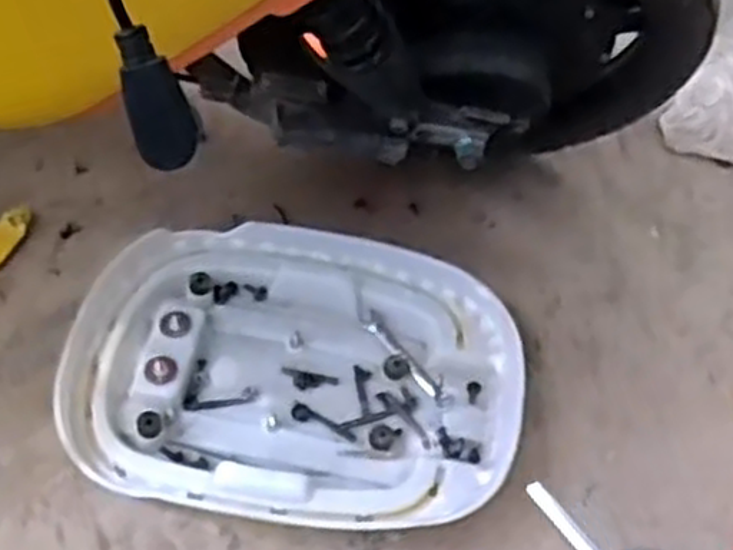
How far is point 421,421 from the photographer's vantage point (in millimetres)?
813

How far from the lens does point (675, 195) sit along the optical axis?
39.15 inches

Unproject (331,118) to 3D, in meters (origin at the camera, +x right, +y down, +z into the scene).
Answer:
(-0.027, -0.120, 0.769)

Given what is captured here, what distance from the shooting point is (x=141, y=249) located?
0.88 meters

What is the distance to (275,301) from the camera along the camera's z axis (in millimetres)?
875

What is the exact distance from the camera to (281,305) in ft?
2.86

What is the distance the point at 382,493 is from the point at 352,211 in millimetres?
302

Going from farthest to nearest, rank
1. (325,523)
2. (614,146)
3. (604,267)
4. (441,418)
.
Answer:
(614,146), (604,267), (441,418), (325,523)

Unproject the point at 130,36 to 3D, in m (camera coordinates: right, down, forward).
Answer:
(-0.110, -0.111, 0.464)

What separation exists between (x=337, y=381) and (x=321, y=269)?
10.4 cm

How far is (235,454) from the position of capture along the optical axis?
30.96 inches

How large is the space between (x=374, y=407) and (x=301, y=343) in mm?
83

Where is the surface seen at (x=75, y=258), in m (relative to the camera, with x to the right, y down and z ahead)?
(-0.265, -0.015, 0.904)

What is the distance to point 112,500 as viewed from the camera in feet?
2.52

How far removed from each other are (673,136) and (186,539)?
632mm

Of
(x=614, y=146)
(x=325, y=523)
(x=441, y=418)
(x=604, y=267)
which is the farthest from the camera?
(x=614, y=146)

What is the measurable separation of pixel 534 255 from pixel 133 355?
37.0 centimetres

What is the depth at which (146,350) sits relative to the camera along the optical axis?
2.684ft

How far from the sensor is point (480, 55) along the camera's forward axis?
0.76 metres

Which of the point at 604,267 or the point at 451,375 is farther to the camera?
the point at 604,267

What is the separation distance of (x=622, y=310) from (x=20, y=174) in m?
0.57

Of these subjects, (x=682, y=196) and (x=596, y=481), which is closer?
(x=596, y=481)

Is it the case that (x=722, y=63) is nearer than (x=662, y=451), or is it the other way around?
(x=662, y=451)
